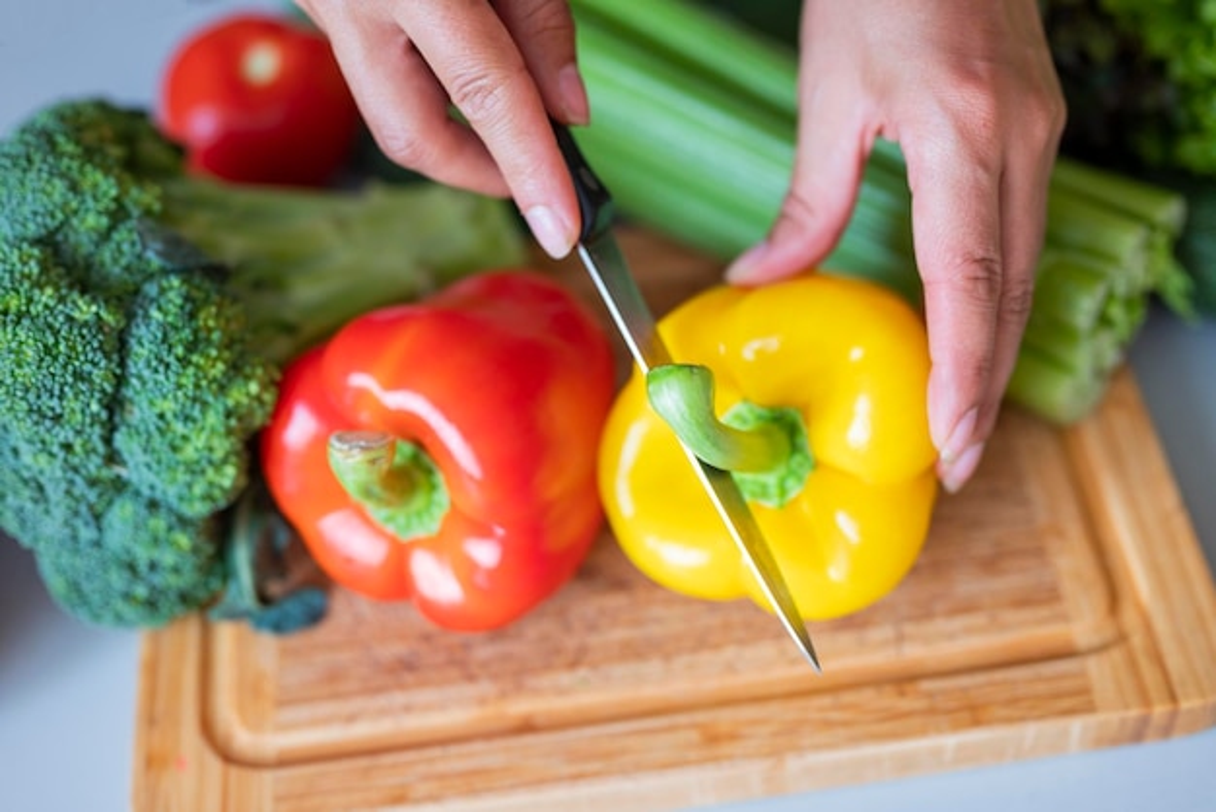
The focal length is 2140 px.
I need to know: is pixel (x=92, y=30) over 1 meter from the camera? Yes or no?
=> no
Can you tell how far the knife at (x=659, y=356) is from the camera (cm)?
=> 51 centimeters
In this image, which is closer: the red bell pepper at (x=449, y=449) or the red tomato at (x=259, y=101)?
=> the red bell pepper
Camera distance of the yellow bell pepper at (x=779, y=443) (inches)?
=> 20 inches
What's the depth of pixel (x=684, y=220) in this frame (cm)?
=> 61 centimeters
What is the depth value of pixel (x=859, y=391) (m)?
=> 0.51 meters
